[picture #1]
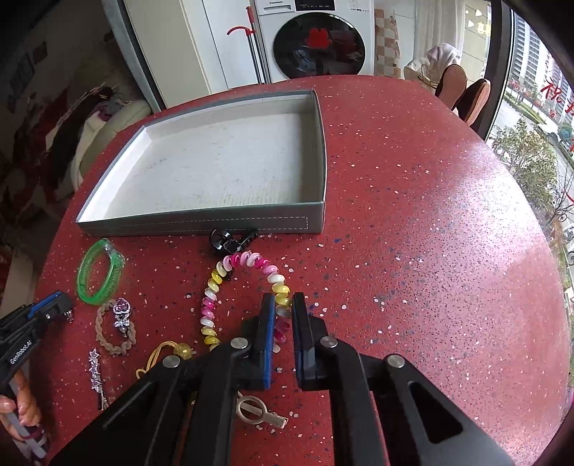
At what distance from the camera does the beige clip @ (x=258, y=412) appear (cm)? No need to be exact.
I'd say 11 centimeters.

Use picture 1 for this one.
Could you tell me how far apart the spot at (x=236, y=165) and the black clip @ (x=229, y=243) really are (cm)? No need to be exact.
Estimated: 11 centimeters.

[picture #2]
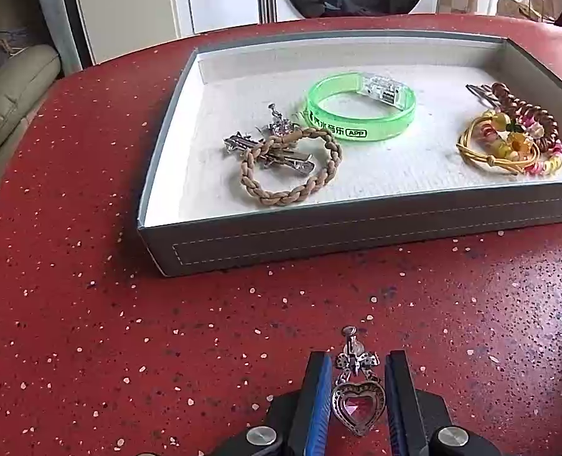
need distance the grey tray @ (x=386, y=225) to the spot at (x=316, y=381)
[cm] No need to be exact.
Roughly 9 centimeters.

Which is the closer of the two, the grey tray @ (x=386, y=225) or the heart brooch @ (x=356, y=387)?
Closer: the heart brooch

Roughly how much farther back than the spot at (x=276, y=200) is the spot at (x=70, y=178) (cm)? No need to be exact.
Approximately 6 centimeters.

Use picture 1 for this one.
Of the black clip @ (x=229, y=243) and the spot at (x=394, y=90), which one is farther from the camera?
I think the spot at (x=394, y=90).

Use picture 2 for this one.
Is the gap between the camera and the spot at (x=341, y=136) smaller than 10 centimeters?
No

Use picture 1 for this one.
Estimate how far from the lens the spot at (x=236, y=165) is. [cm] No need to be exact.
The camera is 22 centimeters from the spot at (x=236, y=165).

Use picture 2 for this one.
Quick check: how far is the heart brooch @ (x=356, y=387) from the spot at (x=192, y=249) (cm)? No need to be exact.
~9 centimeters

